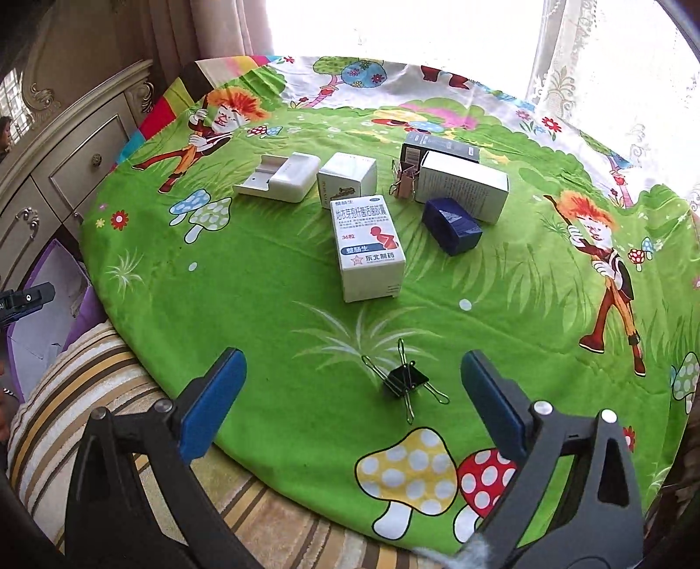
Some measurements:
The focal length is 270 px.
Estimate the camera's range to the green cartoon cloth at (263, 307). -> 0.190 metres
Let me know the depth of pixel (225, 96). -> 0.370 metres
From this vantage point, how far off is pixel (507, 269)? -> 0.205 metres
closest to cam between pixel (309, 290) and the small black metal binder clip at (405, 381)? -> The small black metal binder clip at (405, 381)
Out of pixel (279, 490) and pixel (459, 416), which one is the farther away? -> Pixel (459, 416)
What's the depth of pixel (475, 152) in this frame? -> 0.244 metres
